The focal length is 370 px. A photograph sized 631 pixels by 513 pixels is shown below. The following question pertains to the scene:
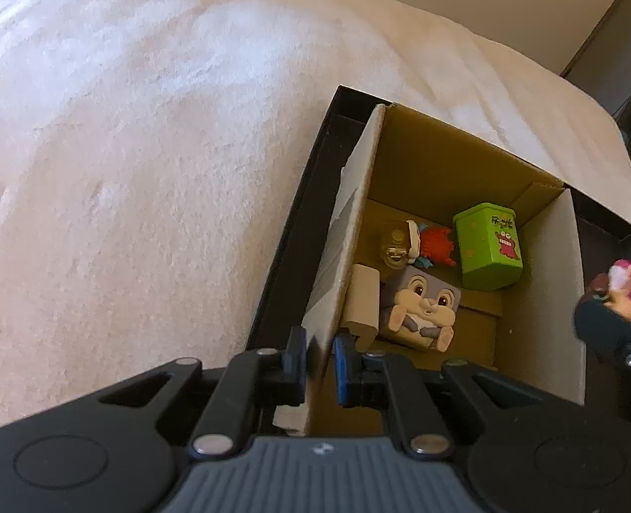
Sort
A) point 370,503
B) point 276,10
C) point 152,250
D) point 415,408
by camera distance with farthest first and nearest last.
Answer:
point 276,10 → point 152,250 → point 415,408 → point 370,503

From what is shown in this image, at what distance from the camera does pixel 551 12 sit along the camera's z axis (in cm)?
104.4

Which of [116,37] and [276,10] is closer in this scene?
[116,37]

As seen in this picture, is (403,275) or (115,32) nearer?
(403,275)

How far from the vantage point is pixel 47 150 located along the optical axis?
0.829 feet

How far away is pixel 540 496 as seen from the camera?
0.041 m

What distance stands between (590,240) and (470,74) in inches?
10.88

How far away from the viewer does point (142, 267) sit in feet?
0.747

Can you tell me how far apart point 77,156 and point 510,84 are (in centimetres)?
55.6

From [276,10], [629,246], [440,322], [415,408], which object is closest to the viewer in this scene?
[415,408]

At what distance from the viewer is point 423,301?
20.9 centimetres

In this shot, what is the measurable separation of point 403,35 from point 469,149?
1.131 ft

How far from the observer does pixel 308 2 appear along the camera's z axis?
1.453ft

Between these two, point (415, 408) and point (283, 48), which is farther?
point (283, 48)

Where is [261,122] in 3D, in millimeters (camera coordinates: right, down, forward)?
(-47, -115, 304)

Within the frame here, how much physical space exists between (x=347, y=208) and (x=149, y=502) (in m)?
0.157

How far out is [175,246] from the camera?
0.783 ft

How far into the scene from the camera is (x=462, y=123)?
1.260ft

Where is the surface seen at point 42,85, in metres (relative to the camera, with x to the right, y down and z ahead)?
(-0.296, -0.182, 0.287)

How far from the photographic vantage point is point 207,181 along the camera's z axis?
26.6 cm

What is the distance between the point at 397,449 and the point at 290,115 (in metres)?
0.302

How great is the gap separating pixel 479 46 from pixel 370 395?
601 millimetres

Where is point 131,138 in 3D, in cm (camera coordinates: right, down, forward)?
(-15.5, -9.8, 27.3)
